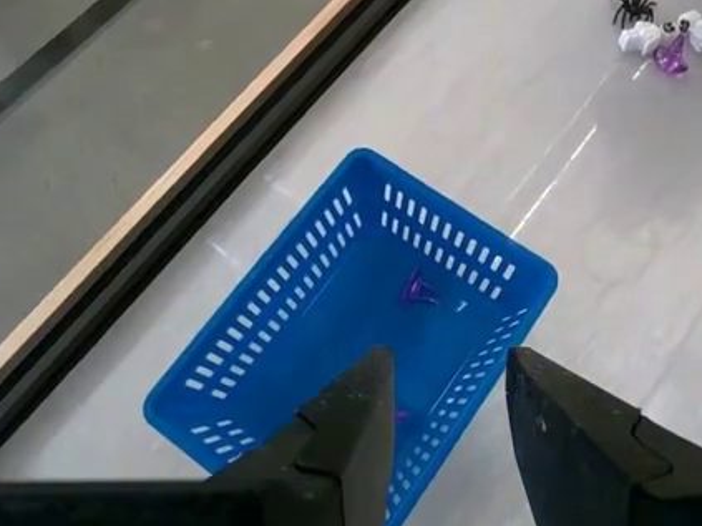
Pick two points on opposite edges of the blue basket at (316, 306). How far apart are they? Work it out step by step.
Actual size ≈ 11.4 cm
Edge pixels: (243, 277), (466, 425)
Apparent size = √((466 - 243)² + (425 - 277)²) = 268 px
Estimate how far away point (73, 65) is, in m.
1.373
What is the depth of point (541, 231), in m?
0.302
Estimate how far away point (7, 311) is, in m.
1.153
